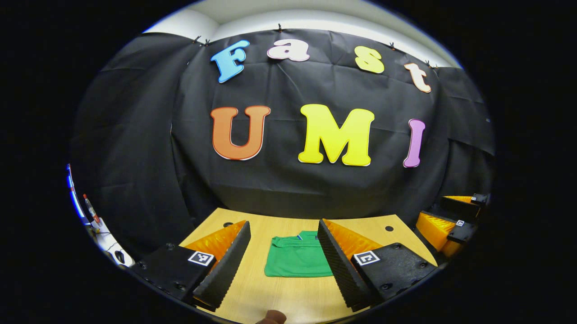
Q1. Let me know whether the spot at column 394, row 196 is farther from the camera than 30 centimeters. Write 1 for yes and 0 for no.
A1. 1

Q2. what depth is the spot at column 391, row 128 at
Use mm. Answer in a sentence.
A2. The spot at column 391, row 128 has a depth from the camera of 550 millimeters.

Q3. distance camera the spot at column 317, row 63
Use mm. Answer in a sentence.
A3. The depth of the spot at column 317, row 63 is 519 millimeters.

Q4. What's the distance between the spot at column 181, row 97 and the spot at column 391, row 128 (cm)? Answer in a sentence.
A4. The actual distance between the spot at column 181, row 97 and the spot at column 391, row 128 is close to 107.4 centimeters.

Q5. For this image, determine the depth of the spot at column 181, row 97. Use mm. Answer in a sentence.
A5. From where the picture was taken, the spot at column 181, row 97 is about 516 millimeters away.

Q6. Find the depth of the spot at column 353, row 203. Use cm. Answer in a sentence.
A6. The spot at column 353, row 203 lies at roughly 65.0 centimeters from the camera.

